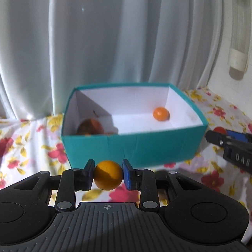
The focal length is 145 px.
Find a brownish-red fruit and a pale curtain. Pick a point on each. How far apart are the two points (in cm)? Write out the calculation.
Brownish-red fruit: at (90, 127), depth: about 33.7 cm
Pale curtain: at (48, 58), depth: about 35.2 cm
Offset in the image plane: about 23.1 cm
Depth offset = 35.2 - 33.7 = 1.5 cm
Straight-line distance = sqrt(offset in the image plane^2 + depth offset^2) = sqrt(23.1^2 + 1.5^2) = 23.1 cm
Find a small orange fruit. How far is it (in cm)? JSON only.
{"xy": [161, 114], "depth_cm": 41.0}
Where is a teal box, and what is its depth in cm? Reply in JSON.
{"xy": [137, 149], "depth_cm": 25.7}
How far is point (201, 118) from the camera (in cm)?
26.7
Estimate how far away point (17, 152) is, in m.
0.346
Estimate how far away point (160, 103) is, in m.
0.436
